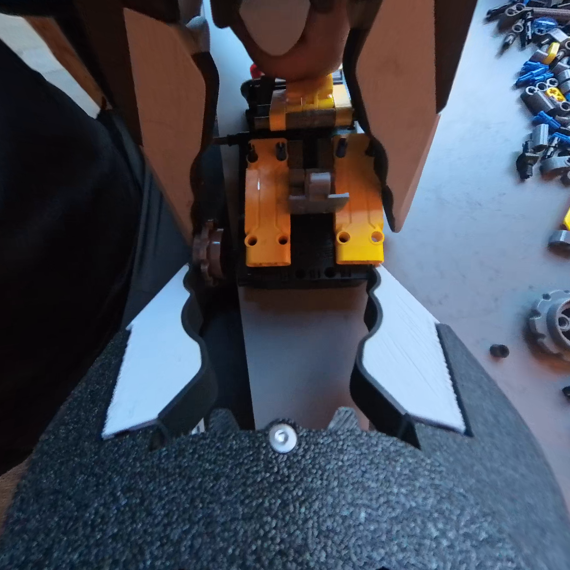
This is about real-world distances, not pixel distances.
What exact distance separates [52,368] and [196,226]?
203 millimetres

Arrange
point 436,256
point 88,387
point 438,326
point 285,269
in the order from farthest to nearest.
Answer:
point 436,256 → point 285,269 → point 438,326 → point 88,387

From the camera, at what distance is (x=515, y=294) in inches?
5.64

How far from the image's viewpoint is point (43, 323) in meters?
0.191

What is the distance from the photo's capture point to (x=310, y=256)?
0.130 meters

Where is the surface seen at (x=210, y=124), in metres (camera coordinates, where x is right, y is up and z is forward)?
(-0.030, 0.065, 0.097)

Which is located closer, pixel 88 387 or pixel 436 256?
pixel 88 387

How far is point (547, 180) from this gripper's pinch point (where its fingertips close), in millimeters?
180

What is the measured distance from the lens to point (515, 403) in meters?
0.132

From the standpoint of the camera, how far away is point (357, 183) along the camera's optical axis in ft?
0.408

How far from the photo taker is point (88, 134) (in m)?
0.225

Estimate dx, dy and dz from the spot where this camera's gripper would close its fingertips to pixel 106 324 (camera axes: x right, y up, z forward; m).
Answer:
(-0.172, -0.052, 0.078)

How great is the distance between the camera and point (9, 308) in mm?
171

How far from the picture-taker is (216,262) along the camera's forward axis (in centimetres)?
12.8

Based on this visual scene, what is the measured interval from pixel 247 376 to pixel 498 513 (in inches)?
4.83

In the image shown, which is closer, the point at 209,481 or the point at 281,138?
the point at 209,481

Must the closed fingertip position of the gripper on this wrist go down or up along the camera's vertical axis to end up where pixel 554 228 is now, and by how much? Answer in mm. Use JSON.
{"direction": "up", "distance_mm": 21}

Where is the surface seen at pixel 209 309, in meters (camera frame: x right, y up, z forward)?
(-0.051, -0.016, 0.160)

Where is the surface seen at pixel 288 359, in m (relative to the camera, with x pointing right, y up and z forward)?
(0.002, -0.045, 0.143)

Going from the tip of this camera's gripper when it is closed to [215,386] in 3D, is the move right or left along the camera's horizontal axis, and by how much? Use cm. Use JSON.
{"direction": "left", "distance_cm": 2.2}

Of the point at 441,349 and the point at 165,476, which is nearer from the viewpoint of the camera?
the point at 165,476

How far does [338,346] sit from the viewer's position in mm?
143

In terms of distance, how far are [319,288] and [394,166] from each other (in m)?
0.071

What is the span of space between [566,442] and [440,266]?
0.365ft

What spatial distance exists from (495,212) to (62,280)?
1.053 feet

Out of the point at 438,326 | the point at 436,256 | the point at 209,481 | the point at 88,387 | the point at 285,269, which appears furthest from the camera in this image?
the point at 436,256

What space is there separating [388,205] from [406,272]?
47mm
